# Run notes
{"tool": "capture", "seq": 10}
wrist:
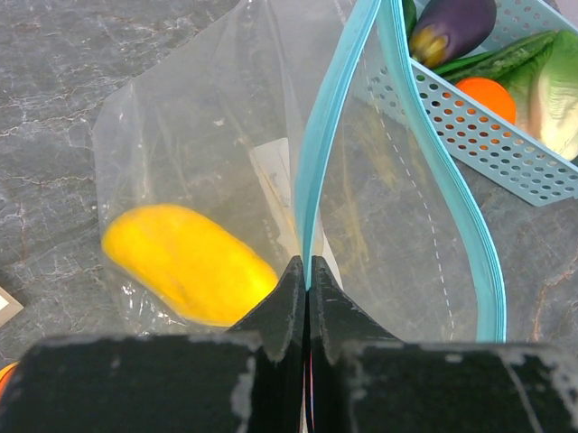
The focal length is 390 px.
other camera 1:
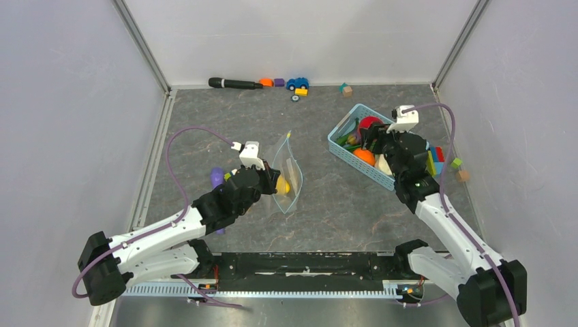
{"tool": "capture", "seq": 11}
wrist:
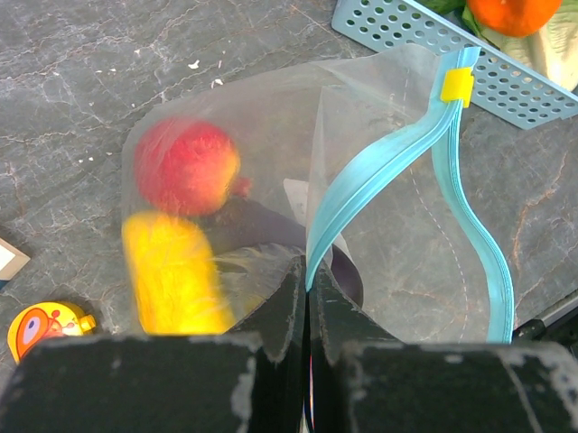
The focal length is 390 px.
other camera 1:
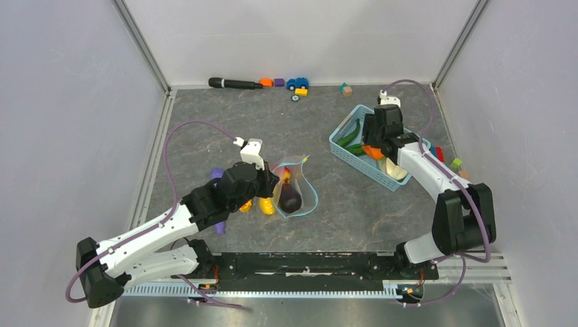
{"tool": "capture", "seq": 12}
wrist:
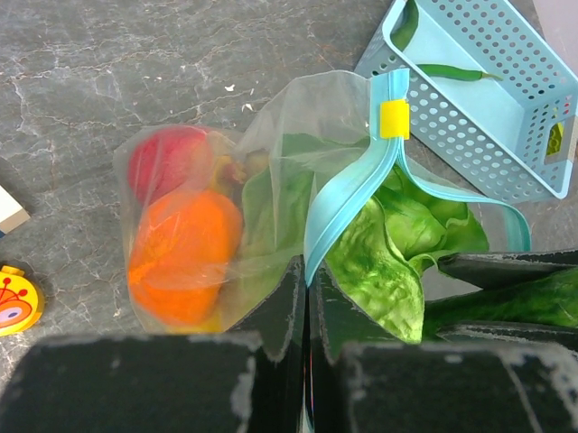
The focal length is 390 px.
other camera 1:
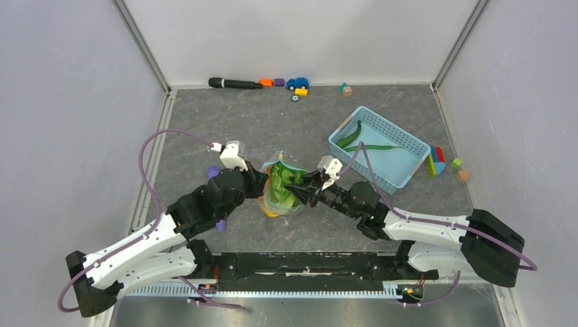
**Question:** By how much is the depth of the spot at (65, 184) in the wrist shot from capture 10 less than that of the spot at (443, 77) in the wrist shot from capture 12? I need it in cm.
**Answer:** 22.0 cm

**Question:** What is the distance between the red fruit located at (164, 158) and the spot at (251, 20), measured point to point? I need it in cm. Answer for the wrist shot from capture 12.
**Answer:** 19.2 cm

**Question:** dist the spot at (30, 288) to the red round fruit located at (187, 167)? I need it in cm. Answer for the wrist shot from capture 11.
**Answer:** 13.8 cm

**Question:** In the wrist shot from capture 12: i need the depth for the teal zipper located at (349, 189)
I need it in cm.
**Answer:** 13.6 cm

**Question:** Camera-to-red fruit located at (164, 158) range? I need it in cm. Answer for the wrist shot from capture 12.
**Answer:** 32.7 cm

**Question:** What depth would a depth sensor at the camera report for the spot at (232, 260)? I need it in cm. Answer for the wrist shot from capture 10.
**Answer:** 26.6 cm

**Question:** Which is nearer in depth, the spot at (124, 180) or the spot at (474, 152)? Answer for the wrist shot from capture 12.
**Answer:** The spot at (124, 180)

